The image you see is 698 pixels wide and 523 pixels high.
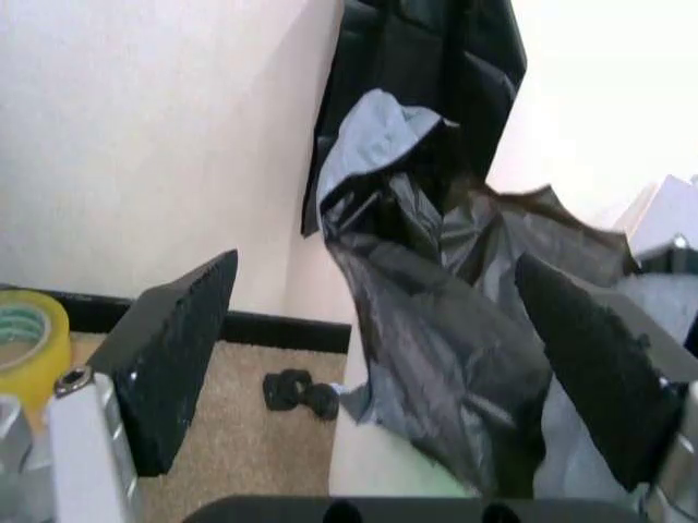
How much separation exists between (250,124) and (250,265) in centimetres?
17.3

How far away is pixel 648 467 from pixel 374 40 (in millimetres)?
410

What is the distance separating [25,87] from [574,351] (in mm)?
568

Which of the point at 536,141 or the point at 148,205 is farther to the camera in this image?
the point at 536,141

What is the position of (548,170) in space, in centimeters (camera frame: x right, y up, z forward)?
(36.9, 12.9, 65.0)

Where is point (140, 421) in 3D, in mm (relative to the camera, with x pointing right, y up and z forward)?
(-43, -25, 73)

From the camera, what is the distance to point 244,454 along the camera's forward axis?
0.50 meters

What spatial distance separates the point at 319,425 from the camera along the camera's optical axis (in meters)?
0.57

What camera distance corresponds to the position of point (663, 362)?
0.244ft

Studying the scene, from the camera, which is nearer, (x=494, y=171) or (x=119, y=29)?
(x=119, y=29)

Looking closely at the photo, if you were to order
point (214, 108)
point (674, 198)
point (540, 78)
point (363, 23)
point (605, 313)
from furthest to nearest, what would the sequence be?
point (674, 198) → point (540, 78) → point (214, 108) → point (363, 23) → point (605, 313)

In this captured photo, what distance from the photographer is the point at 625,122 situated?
64.9 centimetres

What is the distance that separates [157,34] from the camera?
422mm

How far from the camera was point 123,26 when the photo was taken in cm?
41.1

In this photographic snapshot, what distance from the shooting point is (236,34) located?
44.2cm

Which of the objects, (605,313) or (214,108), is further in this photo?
(214,108)

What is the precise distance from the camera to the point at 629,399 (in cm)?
7.8

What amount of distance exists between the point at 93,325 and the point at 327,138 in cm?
42.9

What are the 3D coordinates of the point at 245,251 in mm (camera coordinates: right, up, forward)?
(-163, 15, 565)

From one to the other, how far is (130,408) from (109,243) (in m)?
0.53

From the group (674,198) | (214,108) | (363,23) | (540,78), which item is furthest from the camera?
(674,198)

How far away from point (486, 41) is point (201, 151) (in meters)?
0.39

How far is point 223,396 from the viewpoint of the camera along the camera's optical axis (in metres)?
0.55
